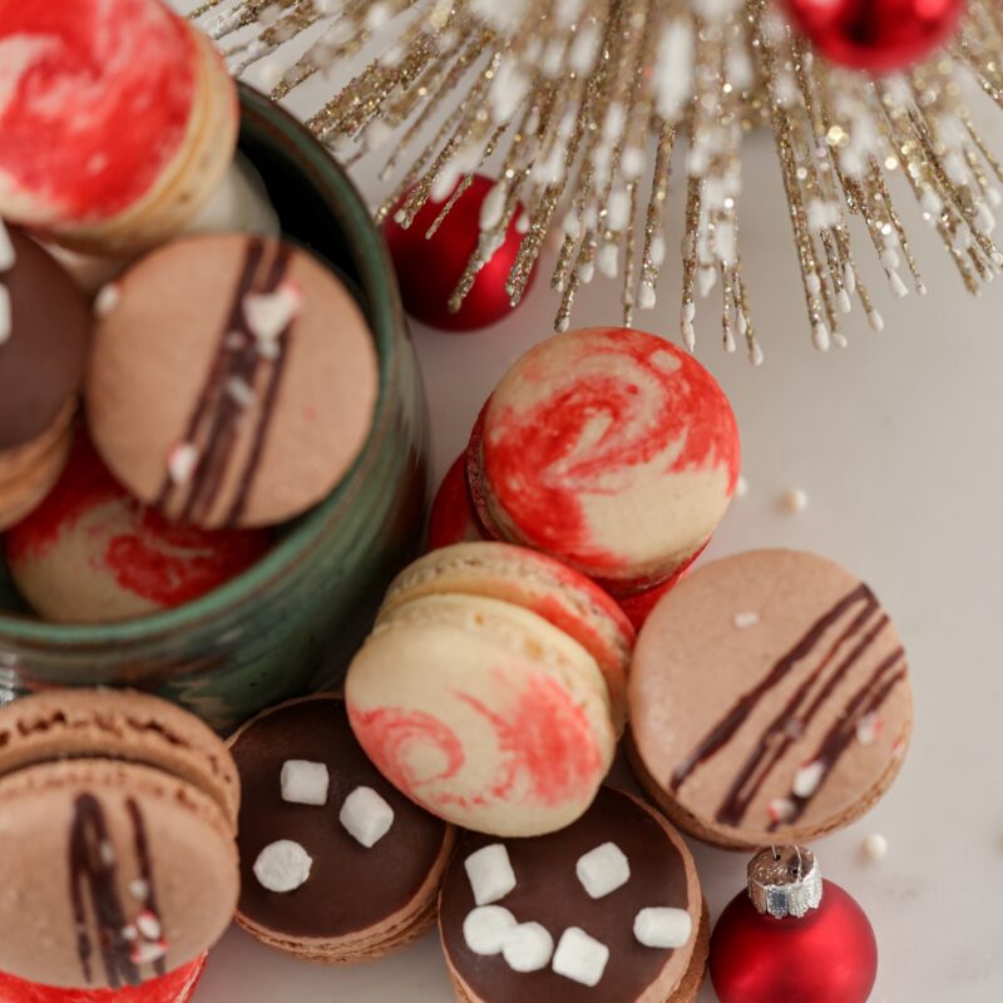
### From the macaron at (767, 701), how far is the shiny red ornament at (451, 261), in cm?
10.6 centimeters

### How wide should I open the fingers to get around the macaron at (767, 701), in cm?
4.2 centimeters

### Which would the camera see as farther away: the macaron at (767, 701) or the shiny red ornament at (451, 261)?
the shiny red ornament

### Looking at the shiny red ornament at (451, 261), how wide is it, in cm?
2.3 centimeters

